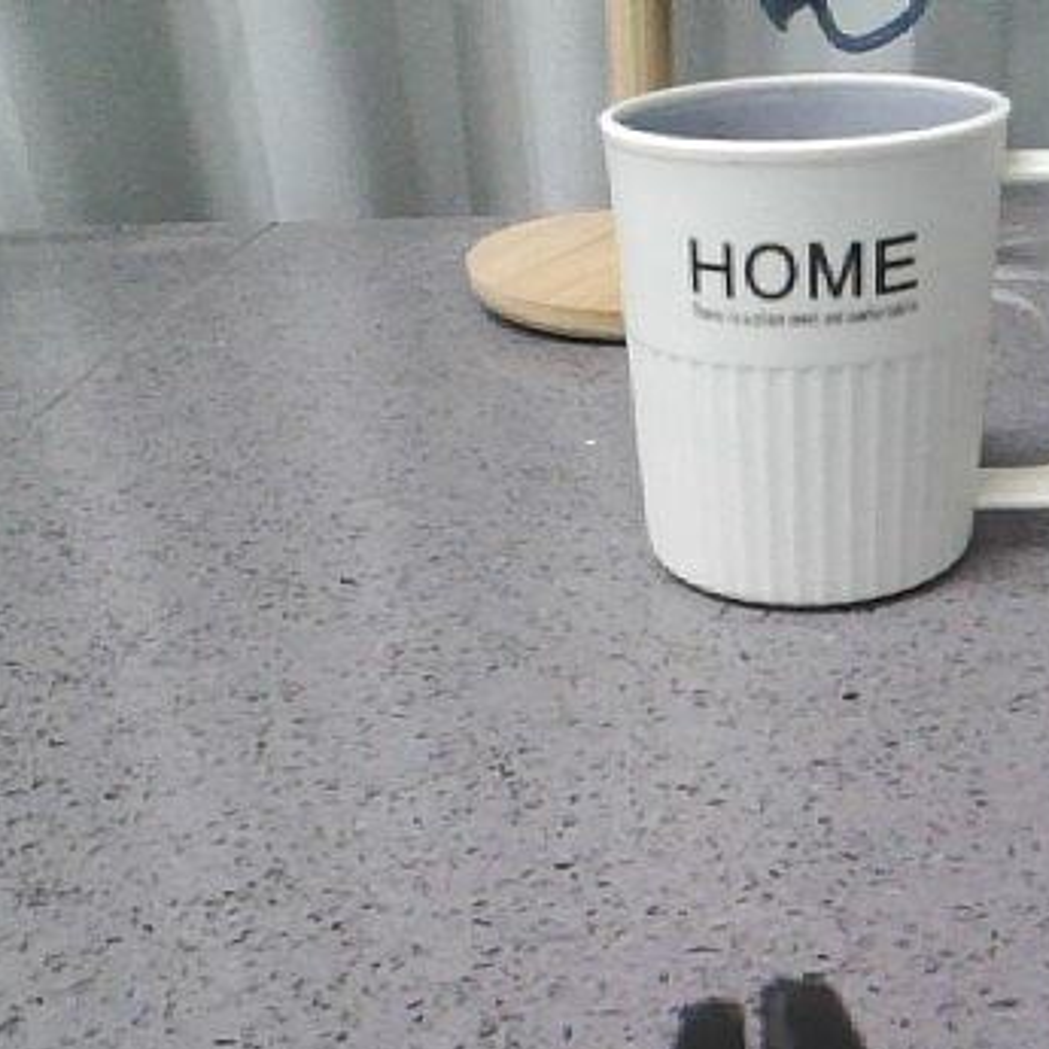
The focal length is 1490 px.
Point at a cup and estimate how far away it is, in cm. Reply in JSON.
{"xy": [810, 220], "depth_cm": 28.3}
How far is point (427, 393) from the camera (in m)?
0.461
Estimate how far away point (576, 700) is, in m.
0.301
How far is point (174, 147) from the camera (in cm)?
71.0
